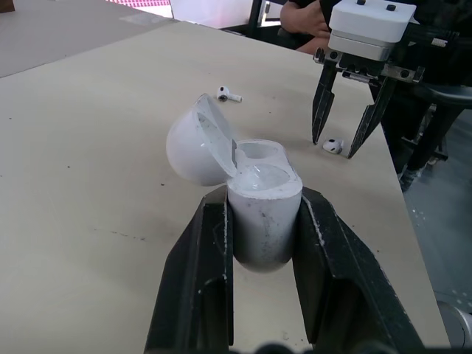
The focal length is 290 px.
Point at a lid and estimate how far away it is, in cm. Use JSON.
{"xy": [200, 145], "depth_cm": 6.6}
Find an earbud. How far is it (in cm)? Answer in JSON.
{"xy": [223, 95], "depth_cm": 31.4}
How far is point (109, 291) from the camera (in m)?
0.129
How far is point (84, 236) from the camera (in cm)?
14.9
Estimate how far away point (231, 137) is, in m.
0.095
